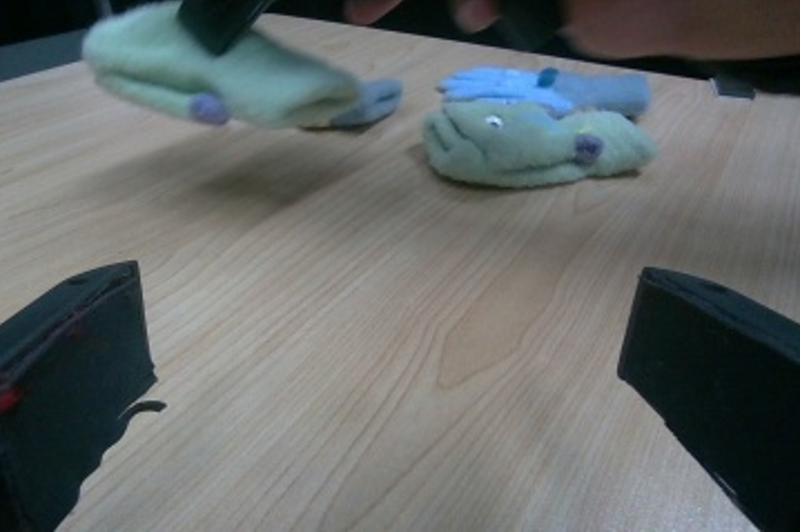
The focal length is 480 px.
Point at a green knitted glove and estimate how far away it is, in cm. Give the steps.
Pixel: (261, 85)
Edge pixels: (91, 26), (330, 119)
Size in the image = sqrt((330 - 91)^2 + (119 - 26)^2) = 256 px
Physical size: about 11.2 cm
Distance = focal length * physical size / size in the image = 480 * 11.2 / 256 = 21.0 cm
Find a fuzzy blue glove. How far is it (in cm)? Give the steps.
Pixel: (567, 92)
Edge pixels: (439, 87), (649, 96)
Size in the image = sqrt((649 - 439)^2 + (96 - 87)^2) = 210 px
Physical size: about 13.5 cm
Distance = focal length * physical size / size in the image = 480 * 13.5 / 210 = 30.9 cm
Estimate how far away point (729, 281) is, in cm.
18.9
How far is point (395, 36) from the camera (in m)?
0.495
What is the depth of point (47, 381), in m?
0.065
